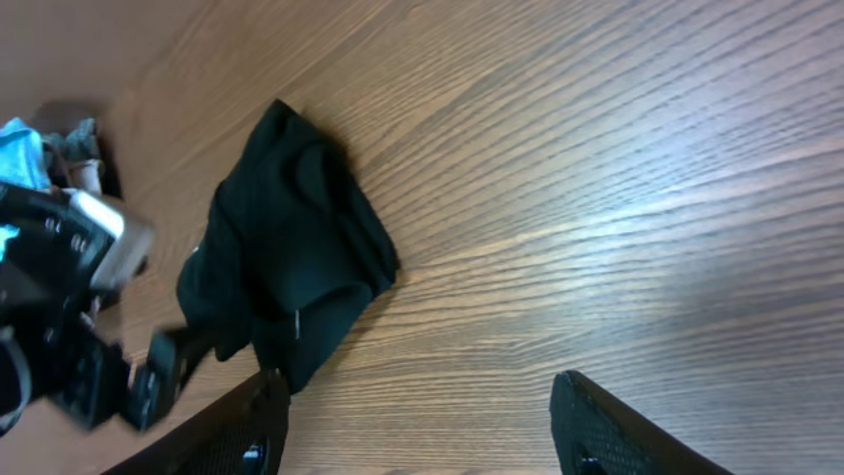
gripper advance to level with the cloth @ column 292, row 264: 26.4 cm
L/R of the cloth @ column 292, row 264 w.r.t. gripper: left
